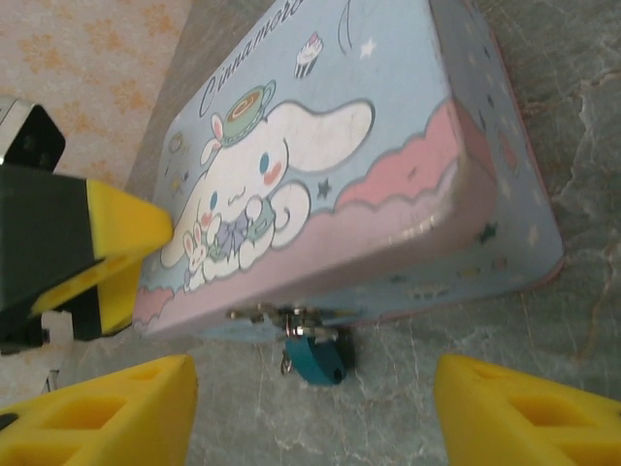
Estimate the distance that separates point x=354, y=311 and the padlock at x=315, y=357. Around 3cm.
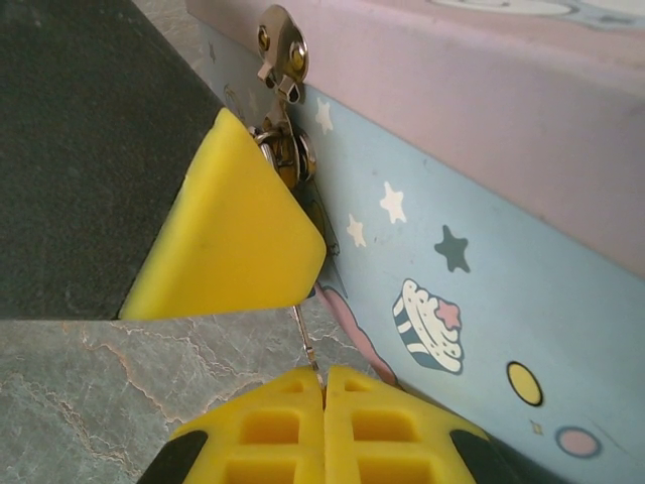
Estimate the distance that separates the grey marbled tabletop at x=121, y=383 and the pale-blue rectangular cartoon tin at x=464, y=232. Around 24cm.
